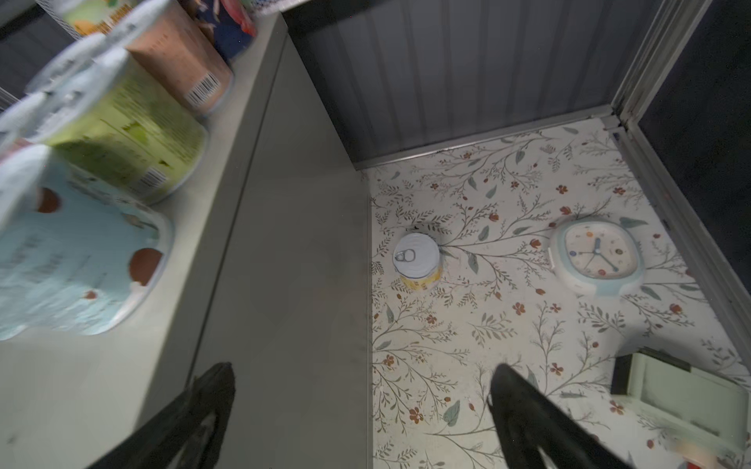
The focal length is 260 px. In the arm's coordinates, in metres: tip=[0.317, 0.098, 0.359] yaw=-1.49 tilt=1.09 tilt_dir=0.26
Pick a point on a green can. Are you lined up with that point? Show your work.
Green can: at (134, 137)
Going straight down, the gripper lands at: (440, 407)
Offset right in the image: about -0.129 m
Offset up in the image: about 0.123 m
Image right, in the arm's axes = (cos(yaw), sin(yaw)) = (cos(-1.49), sin(-1.49)) = (0.081, -0.997)
Image up, in the arm's axes = (-sin(yaw), cos(yaw)) = (0.997, 0.081)
Move = offset right * image right + offset up * image up = -0.129 * (0.081, -0.997) + 0.123 * (0.997, 0.081) = (0.112, 0.139) m
Goal = tip + move = (0.317, 0.098) + (0.112, 0.139) = (0.429, 0.237) m
Distance to move = sqrt(0.112^2 + 0.139^2) = 0.179 m
Lined up (within 0.02 m)? 0.179 >= 0.02, so no
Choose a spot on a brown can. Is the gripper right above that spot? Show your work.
Brown can: at (183, 61)
Going straight down, the gripper lands at: (440, 407)
Offset right in the image: about -0.121 m
Offset up in the image: about 0.197 m
Image right, in the arm's axes = (cos(yaw), sin(yaw)) = (cos(-1.49), sin(-1.49)) = (0.081, -0.997)
Image up, in the arm's axes = (-sin(yaw), cos(yaw)) = (0.997, 0.081)
Move = offset right * image right + offset up * image up = -0.121 * (0.081, -0.997) + 0.197 * (0.997, 0.081) = (0.187, 0.137) m
Goal = tip + move = (0.317, 0.098) + (0.187, 0.137) = (0.504, 0.235) m
Distance to move = sqrt(0.187^2 + 0.137^2) = 0.232 m
Lined up (within 0.02 m)? 0.232 >= 0.02, so no
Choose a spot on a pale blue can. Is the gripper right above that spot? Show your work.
Pale blue can: at (81, 251)
Going straight down, the gripper lands at: (440, 407)
Offset right in the image: about -0.120 m
Offset up in the image: about 0.050 m
Image right, in the arm's axes = (cos(yaw), sin(yaw)) = (cos(-1.49), sin(-1.49)) = (0.081, -0.997)
Image up, in the arm's axes = (-sin(yaw), cos(yaw)) = (0.997, 0.081)
Move = offset right * image right + offset up * image up = -0.120 * (0.081, -0.997) + 0.050 * (0.997, 0.081) = (0.040, 0.124) m
Goal = tip + move = (0.317, 0.098) + (0.040, 0.124) = (0.357, 0.222) m
Distance to move = sqrt(0.040^2 + 0.124^2) = 0.130 m
Lined up (within 0.02 m)? 0.130 >= 0.02, so no
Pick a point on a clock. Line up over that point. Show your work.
Clock: at (597, 253)
Going straight down, the gripper lands at: (440, 407)
Offset right in the image: about 0.242 m
Offset up in the image: about 0.163 m
Image right, in the arm's axes = (cos(yaw), sin(yaw)) = (cos(-1.49), sin(-1.49)) = (0.081, -0.997)
Image up, in the arm's axes = (-sin(yaw), cos(yaw)) = (0.997, 0.081)
Move = offset right * image right + offset up * image up = 0.242 * (0.081, -0.997) + 0.163 * (0.997, 0.081) = (0.182, -0.228) m
Goal = tip + move = (0.317, 0.098) + (0.182, -0.228) = (0.499, -0.130) m
Distance to move = sqrt(0.182^2 + (-0.228)^2) = 0.292 m
Lined up before the move (within 0.02 m)? 0.292 >= 0.02, so no
